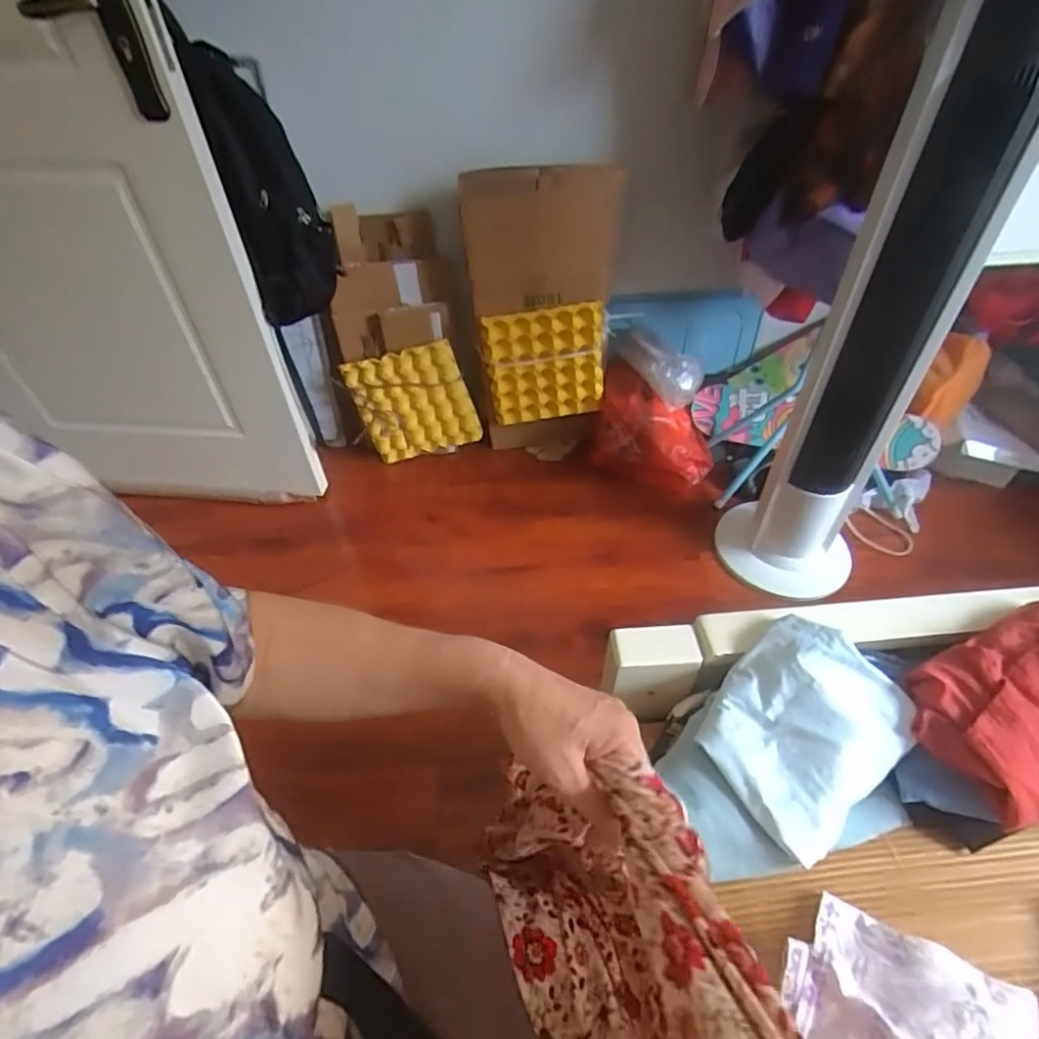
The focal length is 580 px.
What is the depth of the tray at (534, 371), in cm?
149.0
